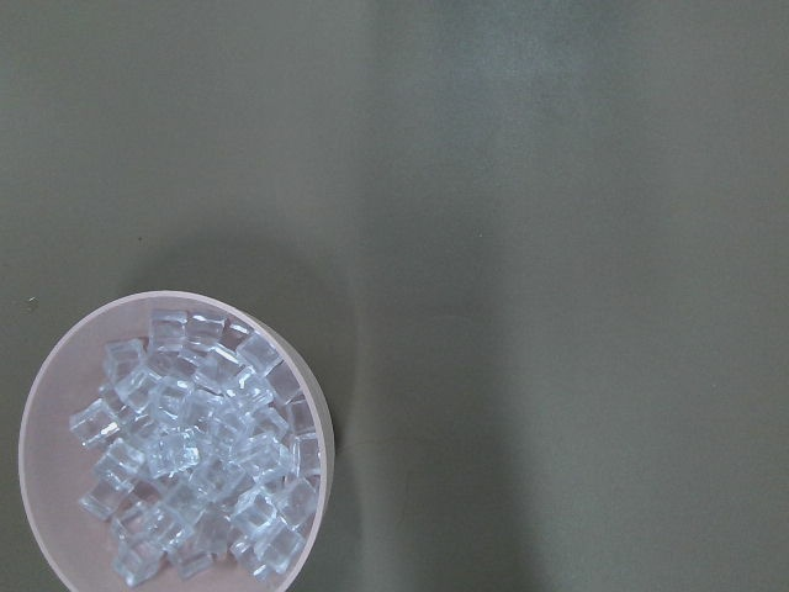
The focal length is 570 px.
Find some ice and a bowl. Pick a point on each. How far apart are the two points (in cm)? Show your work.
Ice: at (94, 424), depth ~ 38.0 cm
Bowl: at (75, 542), depth ~ 36.1 cm
Gap across the image ~ 7.1 cm
Depth gap = 38.0 - 36.1 = 1.9 cm
Distance = sqrt(gap across the image**2 + depth gap**2) = sqrt(7.1**2 + 1.9**2) = 7.3 cm
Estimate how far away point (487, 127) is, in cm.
39.3
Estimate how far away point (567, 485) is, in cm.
37.3
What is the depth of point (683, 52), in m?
0.368
